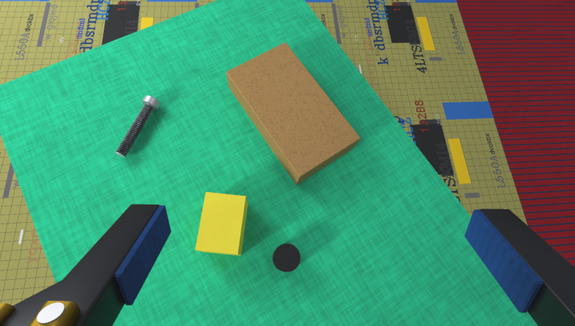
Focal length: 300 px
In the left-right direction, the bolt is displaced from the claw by 7.0 inches left.
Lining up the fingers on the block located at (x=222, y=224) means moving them 2.8 inches left and 4.6 inches down.
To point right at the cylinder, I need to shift 0.5 inches left and 6.0 inches down.
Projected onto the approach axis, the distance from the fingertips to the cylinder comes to 5.2 inches.
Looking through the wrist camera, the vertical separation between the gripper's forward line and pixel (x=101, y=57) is 0.1 inches up.
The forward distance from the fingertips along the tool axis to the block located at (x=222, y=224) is 5.4 inches.
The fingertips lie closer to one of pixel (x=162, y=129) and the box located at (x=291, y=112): the box located at (x=291, y=112).
